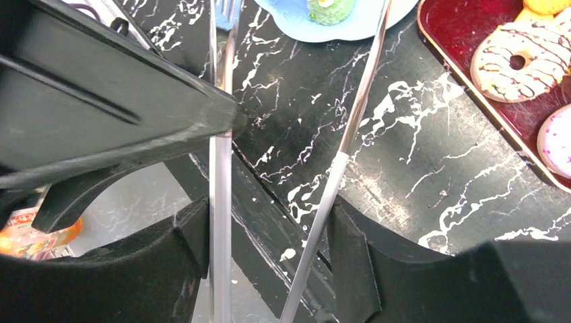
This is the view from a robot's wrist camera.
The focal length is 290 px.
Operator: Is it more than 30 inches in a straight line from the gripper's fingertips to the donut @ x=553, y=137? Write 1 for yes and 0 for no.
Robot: 0
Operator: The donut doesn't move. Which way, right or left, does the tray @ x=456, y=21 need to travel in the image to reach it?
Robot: Right.
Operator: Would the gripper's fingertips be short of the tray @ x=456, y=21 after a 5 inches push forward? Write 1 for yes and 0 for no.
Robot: 1
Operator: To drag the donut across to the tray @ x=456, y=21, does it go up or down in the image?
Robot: Up.
